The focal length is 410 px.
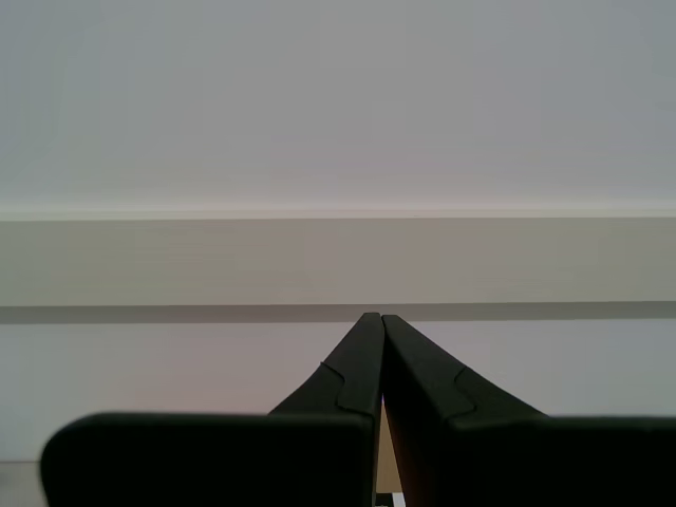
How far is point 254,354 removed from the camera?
0.470 metres

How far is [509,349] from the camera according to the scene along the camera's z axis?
464 mm

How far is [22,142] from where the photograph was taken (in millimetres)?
397

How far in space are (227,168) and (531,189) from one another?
0.999ft

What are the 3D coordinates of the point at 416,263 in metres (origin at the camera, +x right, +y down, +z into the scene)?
(0.075, 0.008, 0.418)

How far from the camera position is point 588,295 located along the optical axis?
16.89 inches

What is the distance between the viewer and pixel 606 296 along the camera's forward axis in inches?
16.93

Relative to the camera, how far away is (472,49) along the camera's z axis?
1.212 ft

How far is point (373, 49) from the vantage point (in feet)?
1.214

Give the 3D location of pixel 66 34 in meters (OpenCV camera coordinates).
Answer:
(-0.252, -0.201, 0.368)

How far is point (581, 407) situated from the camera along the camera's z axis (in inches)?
19.22

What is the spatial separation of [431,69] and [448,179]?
103 mm

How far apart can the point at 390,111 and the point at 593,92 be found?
19.1cm

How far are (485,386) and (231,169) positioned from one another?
379 millimetres

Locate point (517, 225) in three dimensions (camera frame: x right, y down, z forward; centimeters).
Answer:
(17.2, -3.0, 40.4)

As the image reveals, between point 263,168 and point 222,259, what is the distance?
10.1 centimetres

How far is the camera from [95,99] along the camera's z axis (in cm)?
38.5

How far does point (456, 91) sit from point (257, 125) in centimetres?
19.1
